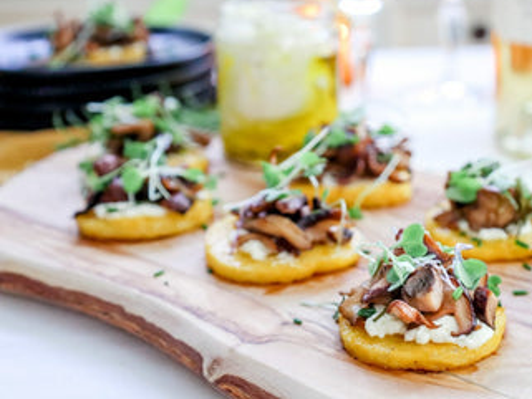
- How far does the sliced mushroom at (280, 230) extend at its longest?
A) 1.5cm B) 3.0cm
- B) 3.0cm
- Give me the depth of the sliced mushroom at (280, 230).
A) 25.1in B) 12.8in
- A) 25.1in
